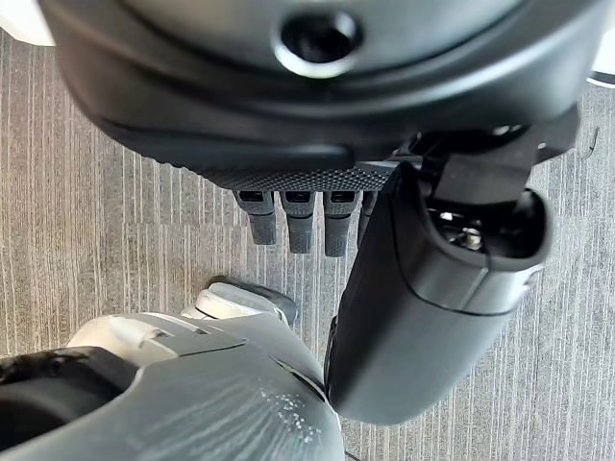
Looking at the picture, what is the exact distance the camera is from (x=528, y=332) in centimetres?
67.3

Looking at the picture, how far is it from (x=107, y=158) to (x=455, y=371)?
0.71m

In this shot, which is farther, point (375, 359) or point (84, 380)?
point (84, 380)

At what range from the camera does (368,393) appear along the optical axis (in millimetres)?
111

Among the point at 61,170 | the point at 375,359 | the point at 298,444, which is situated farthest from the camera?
the point at 61,170

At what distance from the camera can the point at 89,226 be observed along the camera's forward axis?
0.59m

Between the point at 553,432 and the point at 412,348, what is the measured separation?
933 mm

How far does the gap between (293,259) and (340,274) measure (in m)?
0.10

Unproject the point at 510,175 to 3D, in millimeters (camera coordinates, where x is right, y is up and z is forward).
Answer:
(45, 16, 69)

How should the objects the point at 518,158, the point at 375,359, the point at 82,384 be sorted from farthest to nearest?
1. the point at 82,384
2. the point at 375,359
3. the point at 518,158

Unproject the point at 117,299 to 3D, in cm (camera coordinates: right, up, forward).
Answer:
(-41.7, -11.8, 59.7)

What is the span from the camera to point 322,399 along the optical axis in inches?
5.61

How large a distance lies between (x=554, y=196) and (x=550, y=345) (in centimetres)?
34.7

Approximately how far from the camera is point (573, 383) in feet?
2.31

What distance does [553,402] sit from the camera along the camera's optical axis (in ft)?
2.30

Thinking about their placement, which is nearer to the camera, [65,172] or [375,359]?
[375,359]

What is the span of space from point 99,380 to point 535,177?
2.626 feet

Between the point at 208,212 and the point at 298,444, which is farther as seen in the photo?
the point at 208,212

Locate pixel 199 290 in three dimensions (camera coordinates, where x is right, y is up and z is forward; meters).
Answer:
(-0.256, -0.102, 0.610)

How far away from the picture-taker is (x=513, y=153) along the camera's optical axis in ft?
0.22

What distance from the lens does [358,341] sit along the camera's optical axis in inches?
3.97

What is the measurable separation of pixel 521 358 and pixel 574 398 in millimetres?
195

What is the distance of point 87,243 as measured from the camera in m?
0.59
